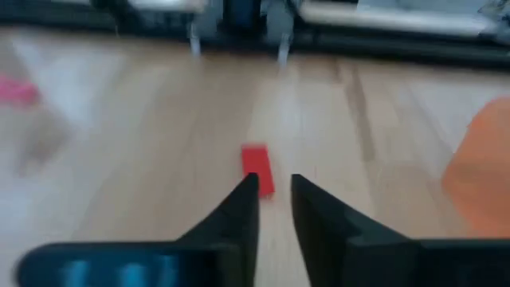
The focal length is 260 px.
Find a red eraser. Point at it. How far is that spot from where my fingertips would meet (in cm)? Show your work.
Where the fingertips would meet: pixel (279, 186), depth ~ 10.9 cm
Red eraser: pixel (253, 154), depth ~ 20.3 cm
Forward = object depth - fingertip depth = 20.3 - 10.9 = 9.4 cm
Right of the fingertips ~ -1.1 cm
Down from the fingertips ~ -0.9 cm
Straight-line distance = sqrt(forward**2 + right**2 + down**2) = sqrt(9.4**2 + (-1.1)**2 + (-0.9)**2) = 9.5 cm
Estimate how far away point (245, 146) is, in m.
0.207
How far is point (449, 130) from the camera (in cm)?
23.9
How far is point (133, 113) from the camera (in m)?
0.241
